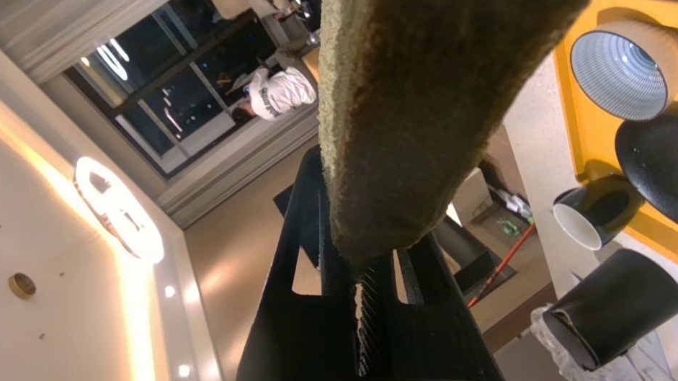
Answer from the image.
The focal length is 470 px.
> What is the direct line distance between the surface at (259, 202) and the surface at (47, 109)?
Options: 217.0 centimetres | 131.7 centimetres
217.0 centimetres
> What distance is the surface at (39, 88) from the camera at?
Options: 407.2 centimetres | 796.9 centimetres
407.2 centimetres
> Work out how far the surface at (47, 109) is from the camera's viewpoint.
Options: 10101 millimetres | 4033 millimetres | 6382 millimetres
4033 millimetres
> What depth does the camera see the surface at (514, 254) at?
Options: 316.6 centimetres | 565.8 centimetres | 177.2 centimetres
316.6 centimetres
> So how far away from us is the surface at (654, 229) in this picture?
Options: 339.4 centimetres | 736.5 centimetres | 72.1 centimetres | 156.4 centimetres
72.1 centimetres
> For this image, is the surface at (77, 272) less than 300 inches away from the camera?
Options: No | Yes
Yes
